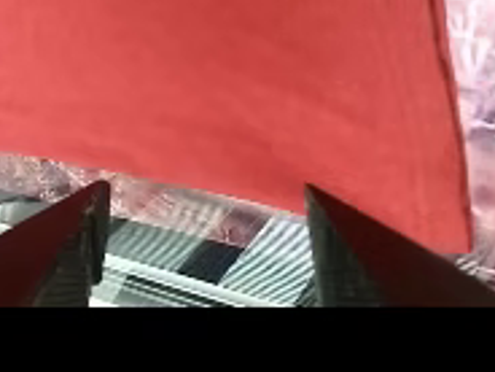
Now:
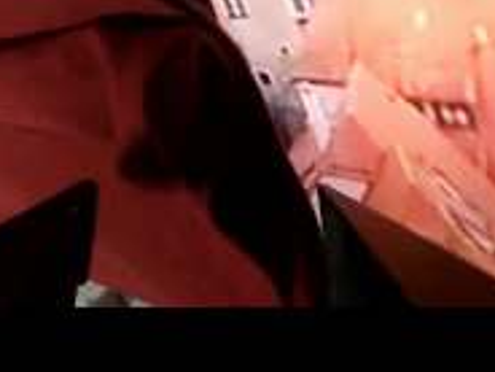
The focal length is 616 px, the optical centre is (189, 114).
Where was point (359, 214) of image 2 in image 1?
on the gripper
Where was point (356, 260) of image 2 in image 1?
on the gripper
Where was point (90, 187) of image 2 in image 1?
on the gripper
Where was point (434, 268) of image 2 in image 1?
on the gripper
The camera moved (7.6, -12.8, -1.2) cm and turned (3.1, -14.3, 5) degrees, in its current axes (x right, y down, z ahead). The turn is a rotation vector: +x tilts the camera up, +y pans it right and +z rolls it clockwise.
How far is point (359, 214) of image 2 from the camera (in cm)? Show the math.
Same point in image 1: it moves with the camera, so can't triangulate
Estimated depth: about 14.2 cm
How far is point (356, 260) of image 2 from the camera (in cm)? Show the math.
Same point in image 1: it moves with the camera, so can't triangulate
Estimated depth: about 13.5 cm
